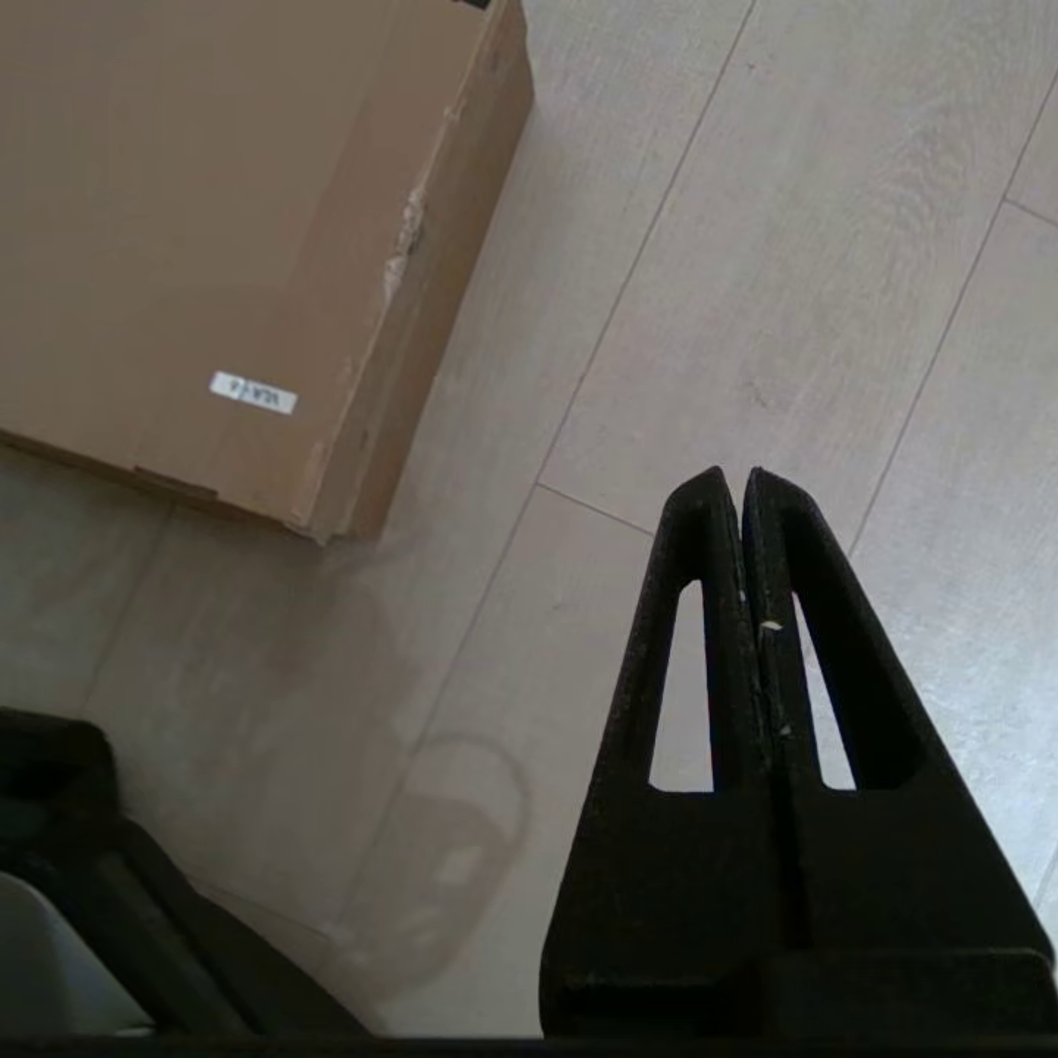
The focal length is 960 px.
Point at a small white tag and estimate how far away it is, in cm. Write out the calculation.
Pixel: (234, 387)
Opposite edges: (212, 381), (294, 405)
Size in the image = sqrt((294 - 212)^2 + (405 - 381)^2) = 85 px
Real size: about 4.1 cm
Depth = focal length * real size / size in the image = 960 * 4.1 / 85 = 46.3 cm
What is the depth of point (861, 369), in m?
0.603
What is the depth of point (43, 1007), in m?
0.331
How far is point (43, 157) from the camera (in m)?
0.452
